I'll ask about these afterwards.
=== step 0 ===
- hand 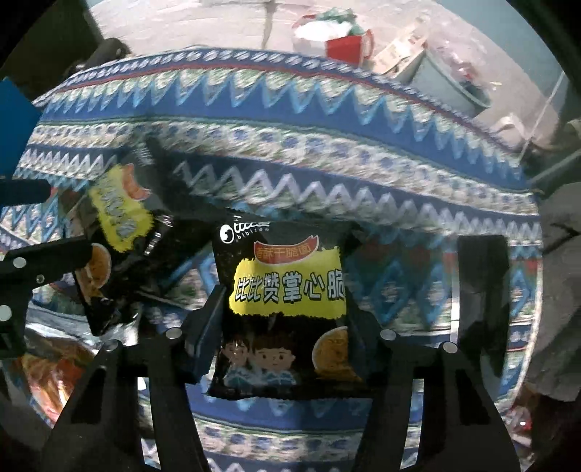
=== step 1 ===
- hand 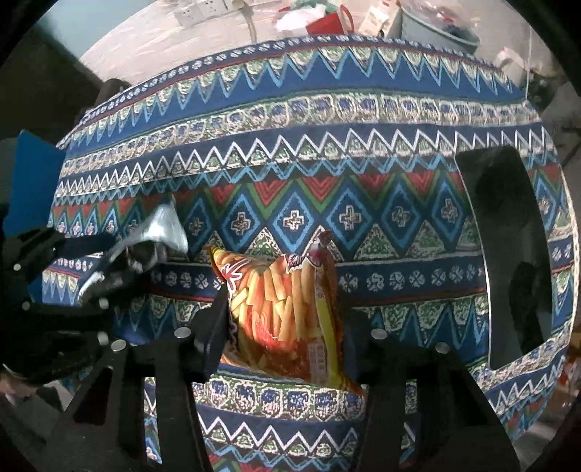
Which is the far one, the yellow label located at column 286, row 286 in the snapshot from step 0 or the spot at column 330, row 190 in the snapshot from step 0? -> spot at column 330, row 190 in the snapshot from step 0
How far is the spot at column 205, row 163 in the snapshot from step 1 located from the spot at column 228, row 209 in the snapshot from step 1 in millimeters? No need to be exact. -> 46
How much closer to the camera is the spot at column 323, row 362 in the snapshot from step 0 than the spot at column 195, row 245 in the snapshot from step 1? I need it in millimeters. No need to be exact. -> 80
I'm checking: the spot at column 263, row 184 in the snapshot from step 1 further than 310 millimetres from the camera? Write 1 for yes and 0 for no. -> 0
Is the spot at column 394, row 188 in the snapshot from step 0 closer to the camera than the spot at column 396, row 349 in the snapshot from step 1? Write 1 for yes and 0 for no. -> 0
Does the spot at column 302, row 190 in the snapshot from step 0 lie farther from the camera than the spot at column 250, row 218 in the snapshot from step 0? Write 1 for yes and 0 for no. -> 1
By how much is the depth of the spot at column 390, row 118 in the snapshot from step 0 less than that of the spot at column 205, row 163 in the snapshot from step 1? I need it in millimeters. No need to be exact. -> 27
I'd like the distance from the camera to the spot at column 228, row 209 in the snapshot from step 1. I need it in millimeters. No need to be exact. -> 157
